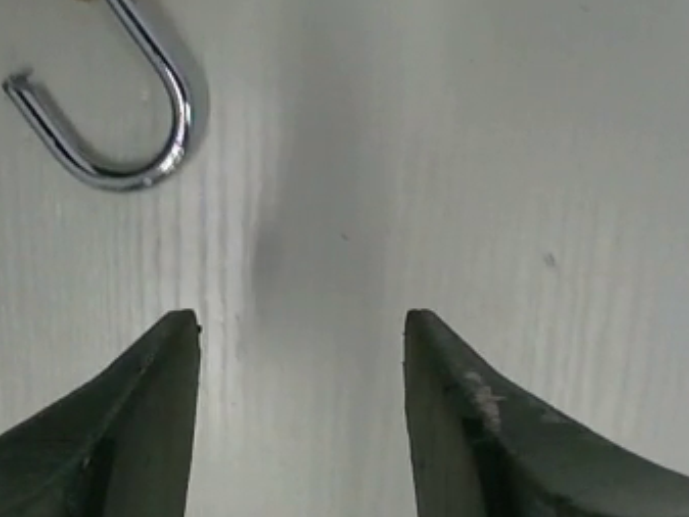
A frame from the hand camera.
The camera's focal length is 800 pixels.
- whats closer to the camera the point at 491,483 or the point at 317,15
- The point at 491,483 is closer.
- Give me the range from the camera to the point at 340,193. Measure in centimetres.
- Around 18.7 cm.
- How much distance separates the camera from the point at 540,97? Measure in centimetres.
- That's 18.2 cm.
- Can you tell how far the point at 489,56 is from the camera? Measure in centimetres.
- That's 18.0 cm.
